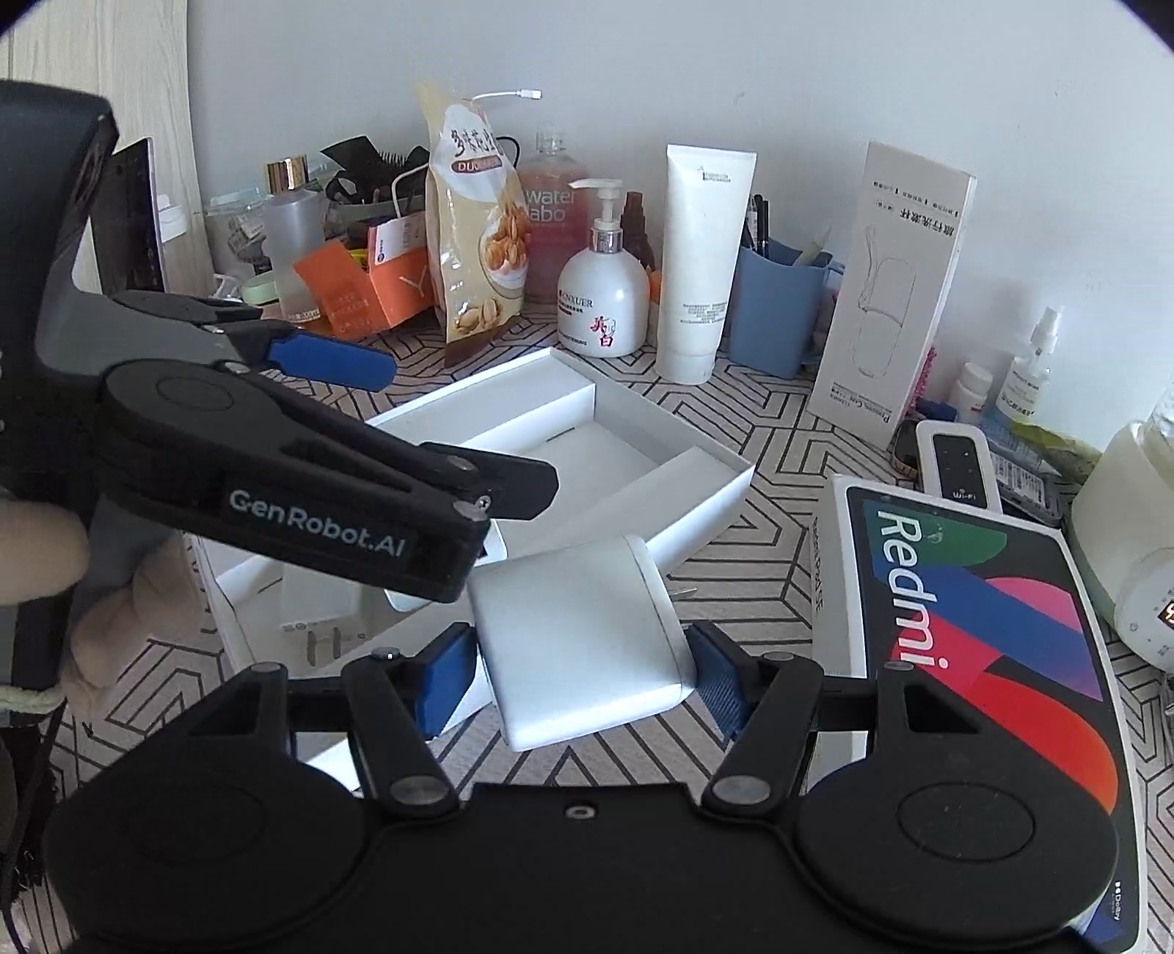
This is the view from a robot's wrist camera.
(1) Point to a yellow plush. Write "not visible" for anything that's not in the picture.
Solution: not visible
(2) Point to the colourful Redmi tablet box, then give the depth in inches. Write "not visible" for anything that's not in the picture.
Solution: column 984, row 646, 7.5 inches
